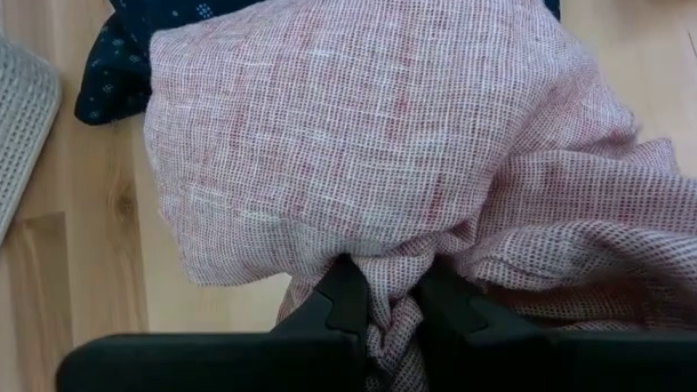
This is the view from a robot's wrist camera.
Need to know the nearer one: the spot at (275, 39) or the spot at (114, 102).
The spot at (275, 39) and the spot at (114, 102) differ in depth, and the closer of them is the spot at (275, 39).
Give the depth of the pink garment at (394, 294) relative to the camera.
The z-distance from the camera to the pink garment at (394, 294) is 79 mm.
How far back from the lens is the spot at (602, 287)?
The spot at (602, 287) lies at roughly 86 mm from the camera.
